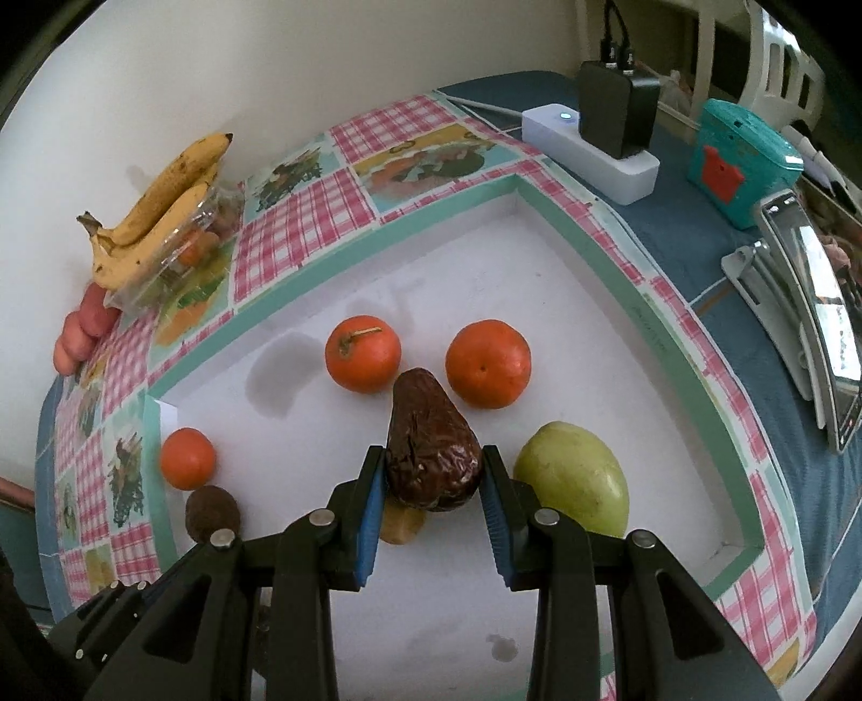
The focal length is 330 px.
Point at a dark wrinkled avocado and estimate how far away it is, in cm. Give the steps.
Location: (432, 448)
Opposite edges: (388, 439), (476, 439)
Span in pixels = 476 - 388 = 88 px
Actual span ≈ 3.0 cm
Distance = focal length × actual span / span in pixels = 330 × 3.0 / 88 = 11.2 cm
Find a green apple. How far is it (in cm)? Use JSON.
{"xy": [576, 475], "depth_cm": 9.5}
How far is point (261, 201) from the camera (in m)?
0.286
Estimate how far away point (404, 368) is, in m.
0.163
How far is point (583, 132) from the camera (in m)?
0.169
